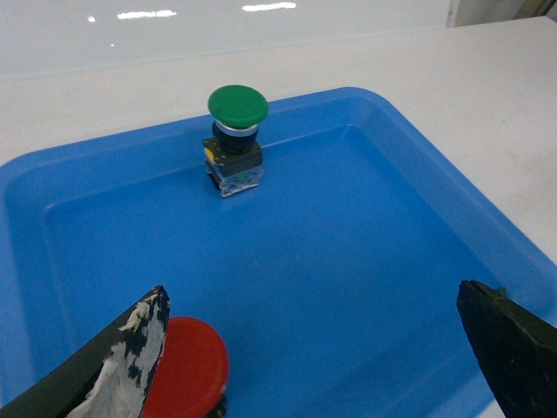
Q: Is 40 centimetres more than the distance from the fingertips to the tray?
A: Yes
Q: What up/down adjustment of the end effector, in its own frame, centers it on the red cap in centimetres? A rough figure will do. Answer in a sentence.
A: To bring the jaws onto the red cap vertically in the wrist view, the gripper should travel 5 centimetres down.
Q: Relative to my gripper, is the red cap on the left or the right? Answer in a sentence.
A: Relative to my fingers, the red cap is on my left.
